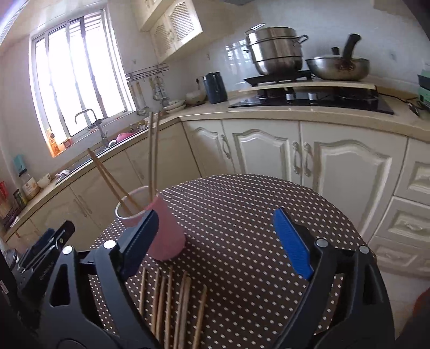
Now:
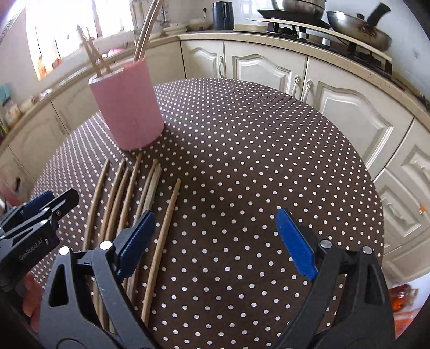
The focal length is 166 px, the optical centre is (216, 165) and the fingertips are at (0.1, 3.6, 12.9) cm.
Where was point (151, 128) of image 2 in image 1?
[176, 242]
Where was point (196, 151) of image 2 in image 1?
[215, 261]
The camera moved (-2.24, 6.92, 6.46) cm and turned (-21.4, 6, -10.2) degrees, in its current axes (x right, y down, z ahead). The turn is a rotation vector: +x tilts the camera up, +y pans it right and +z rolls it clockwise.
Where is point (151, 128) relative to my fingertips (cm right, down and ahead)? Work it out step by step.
Match in image 1: (176, 242)
Lens distortion: too large to triangulate
Estimated depth ≈ 20.8 cm
Right of the camera ≈ -8.7 cm
Down from the camera ≈ -5.0 cm
From the fingertips = (right, down, depth) - fingertips = (-8.7, -5.0, 20.8) - (0.1, 3.6, 12.9) = (-8.8, -8.6, 7.9) cm
Would closing now pinch that exact spot? no
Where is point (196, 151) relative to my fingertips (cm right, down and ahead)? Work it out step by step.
Match in image 1: (215, 261)
Lens distortion: too large to triangulate
Estimated depth ≈ 19.9 cm
Right of the camera = (x - centre x) · depth / focal length = (196 - 216) · 19.9 / 166 = -2.4 cm
Down from the camera = (y - centre y) · depth / focal length = (151 - 165) · 19.9 / 166 = -1.7 cm
From the fingertips = (right, down, depth) - fingertips = (-2.4, -1.7, 19.9) - (0.1, 3.6, 12.9) = (-2.5, -5.3, 7.0) cm
Would closing now pinch that exact spot? no
